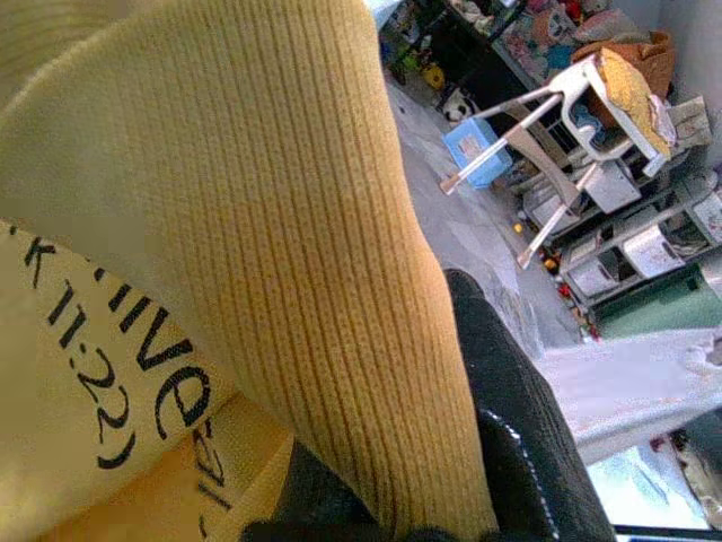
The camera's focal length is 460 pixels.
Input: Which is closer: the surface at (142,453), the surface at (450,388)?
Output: the surface at (450,388)
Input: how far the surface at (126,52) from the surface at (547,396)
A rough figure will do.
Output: approx. 3in
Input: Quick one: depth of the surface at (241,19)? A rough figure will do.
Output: approx. 2in
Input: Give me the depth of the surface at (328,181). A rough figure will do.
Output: approx. 2in
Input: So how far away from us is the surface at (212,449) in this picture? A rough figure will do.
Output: approx. 4in
